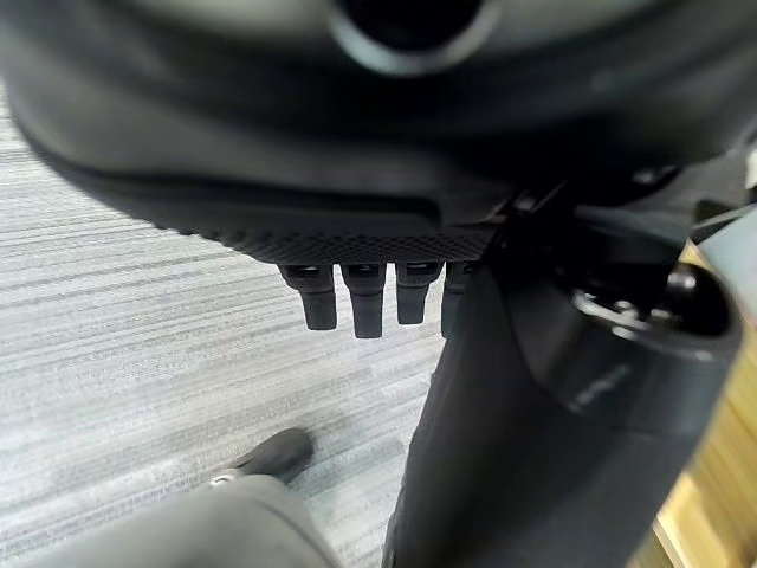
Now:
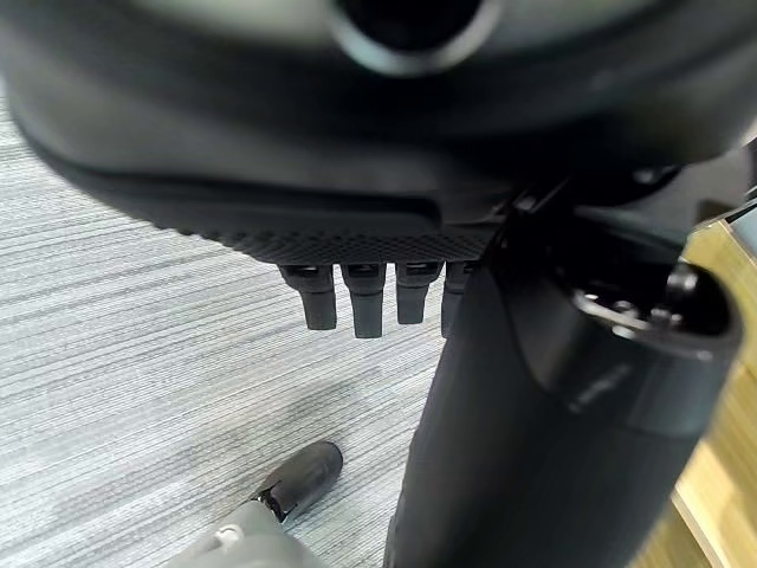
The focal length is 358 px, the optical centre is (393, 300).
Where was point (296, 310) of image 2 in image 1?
[296, 310]
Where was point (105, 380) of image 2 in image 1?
[113, 361]
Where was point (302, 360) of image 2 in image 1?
[299, 356]
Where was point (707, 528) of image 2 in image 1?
[666, 521]
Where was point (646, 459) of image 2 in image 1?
on the gripper
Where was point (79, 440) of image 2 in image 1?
[84, 414]
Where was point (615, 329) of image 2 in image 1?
on the gripper
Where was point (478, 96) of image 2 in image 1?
on the gripper
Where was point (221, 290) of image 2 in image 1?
[227, 287]
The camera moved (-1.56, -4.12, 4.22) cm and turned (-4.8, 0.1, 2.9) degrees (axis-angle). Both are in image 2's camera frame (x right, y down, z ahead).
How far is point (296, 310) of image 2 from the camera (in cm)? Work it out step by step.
Match in image 1: (296, 310)
Lens distortion: small
Without the rotation = (296, 310) rotated by (4.8, -0.1, -2.9) degrees = (295, 285)
Shift in y = 285 - 310 = -25 px
Pixels from centre = 285 - 300 = -15 px
Depth = (focal length · move down - pixels from centre · move ahead) / shift = (358 · (-4.12) - (-15) · 4.22) / (-25) = (-1474.96 - (-63.3)) / (-25) = -1411.66 / (-25) = 56.5 cm
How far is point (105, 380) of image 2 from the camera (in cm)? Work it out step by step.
Match in image 1: (113, 361)
Lens distortion: small
Without the rotation = (113, 361) rotated by (4.8, -0.1, -2.9) degrees = (118, 344)
Shift in y = 344 - 380 = -36 px
Pixels from centre = 344 - 300 = 44 px
Depth = (focal length · move down - pixels from centre · move ahead) / shift = (358 · (-4.12) - 44 · 4.22) / (-36) = (-1474.96 - 185.68) / (-36) = -1660.64 / (-36) = 46.1 cm
